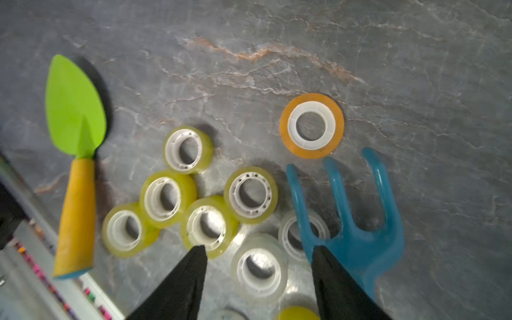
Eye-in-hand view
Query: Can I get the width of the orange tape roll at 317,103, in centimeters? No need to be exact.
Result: I'd estimate 5 centimeters.
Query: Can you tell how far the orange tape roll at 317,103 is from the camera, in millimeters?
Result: 156 millimeters, roughly.
